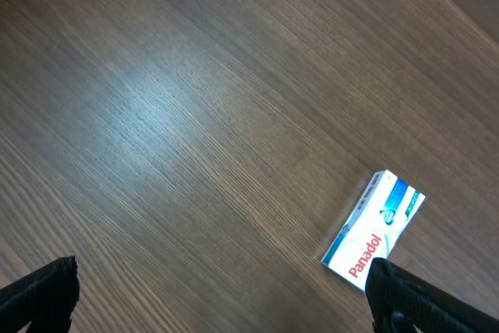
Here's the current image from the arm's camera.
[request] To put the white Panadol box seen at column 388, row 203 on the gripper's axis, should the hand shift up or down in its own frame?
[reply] Down.
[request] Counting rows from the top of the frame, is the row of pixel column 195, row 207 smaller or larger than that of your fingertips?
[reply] Smaller.
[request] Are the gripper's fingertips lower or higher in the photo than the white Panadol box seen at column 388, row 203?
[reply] Lower.
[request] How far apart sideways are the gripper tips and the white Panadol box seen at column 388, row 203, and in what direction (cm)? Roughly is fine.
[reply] Right: 17 centimetres.
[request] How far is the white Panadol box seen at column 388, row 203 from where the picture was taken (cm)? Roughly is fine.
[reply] 31 centimetres.
